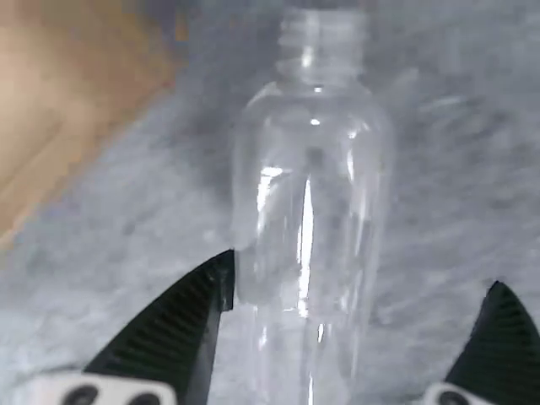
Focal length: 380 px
[request] Taking the point at (508, 241) as the reference, how far behind it is the point at (397, 353) in depth, in millimetres? No need to be exact.
[reply] 27
[request] Taking the point at (159, 28) as the reference, how far behind it is the point at (492, 229) in depth, in millimetres? No need to be exact.
[reply] 30
[request] Taking the point at (180, 354) as the reference, how far behind it is the point at (208, 173) in depth, in millimetres? No need to be exact.
[reply] 40
[request] At what distance from the camera does the point at (269, 251) appear, in millimetres? No need to be exact.
[reply] 127
